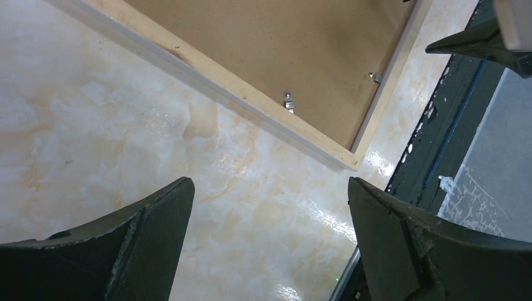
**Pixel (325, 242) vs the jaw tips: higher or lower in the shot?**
lower

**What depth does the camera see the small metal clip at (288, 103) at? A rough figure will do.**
around 26cm

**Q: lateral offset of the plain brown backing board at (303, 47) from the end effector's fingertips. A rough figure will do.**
right 3cm

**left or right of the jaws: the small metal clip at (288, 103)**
right

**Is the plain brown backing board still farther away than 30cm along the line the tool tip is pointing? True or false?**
false

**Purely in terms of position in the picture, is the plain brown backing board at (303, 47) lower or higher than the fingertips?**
higher

